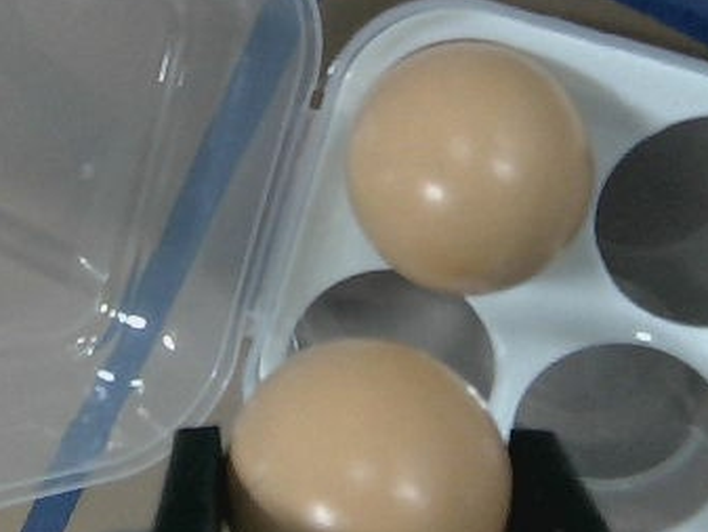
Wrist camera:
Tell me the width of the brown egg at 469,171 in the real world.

about 1.6 inches

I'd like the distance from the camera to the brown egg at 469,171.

about 6.1 inches

